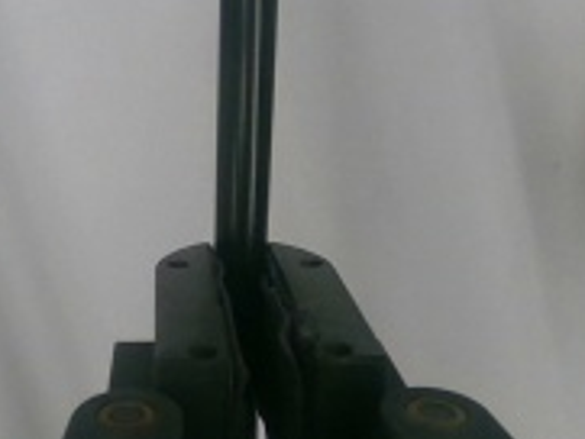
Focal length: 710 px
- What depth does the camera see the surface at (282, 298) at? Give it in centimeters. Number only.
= 8.4
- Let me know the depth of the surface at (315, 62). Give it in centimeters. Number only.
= 20.2
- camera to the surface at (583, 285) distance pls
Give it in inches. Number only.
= 9.2
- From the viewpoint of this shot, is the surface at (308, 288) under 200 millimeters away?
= Yes.
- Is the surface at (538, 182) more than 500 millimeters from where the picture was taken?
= No.
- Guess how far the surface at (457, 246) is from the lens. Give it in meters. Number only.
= 0.222
